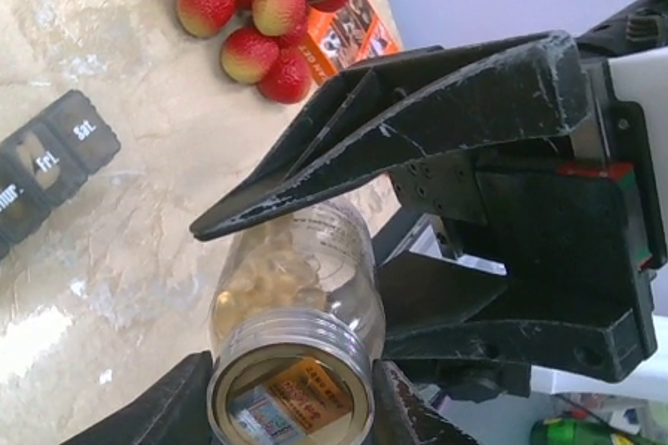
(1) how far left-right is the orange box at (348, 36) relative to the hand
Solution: right by 33 millimeters
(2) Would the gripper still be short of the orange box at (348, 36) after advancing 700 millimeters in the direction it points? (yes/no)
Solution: no
